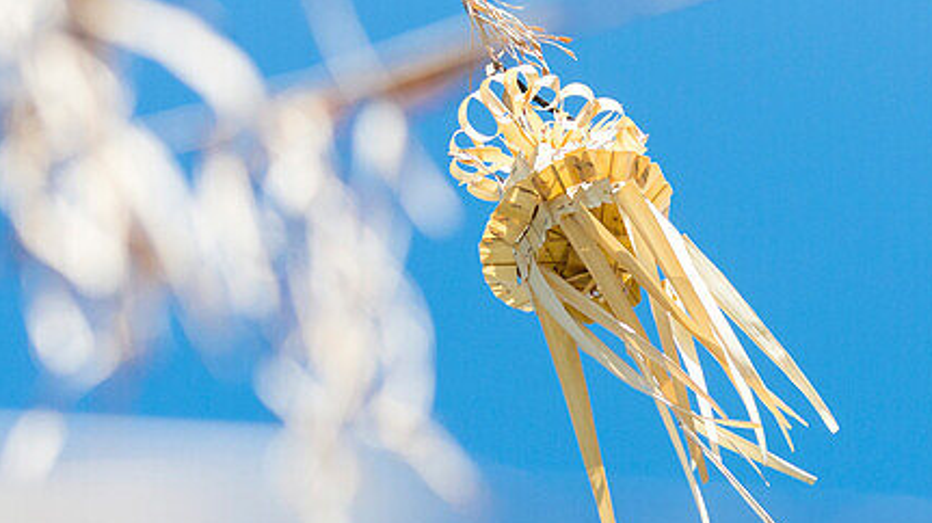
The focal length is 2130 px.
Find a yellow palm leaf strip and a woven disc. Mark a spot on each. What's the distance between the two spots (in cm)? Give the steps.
Yellow palm leaf strip: at (587, 446), depth: about 60.5 cm
Woven disc: at (541, 206), depth: about 64.5 cm
Difference in the image plane: about 6.9 cm
Depth difference = 64.5 - 60.5 = 4.0 cm
Distance = sqrt(difference in the image plane^2 + depth difference^2) = sqrt(6.9^2 + 4.0^2) = 8.0 cm
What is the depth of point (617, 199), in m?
0.643
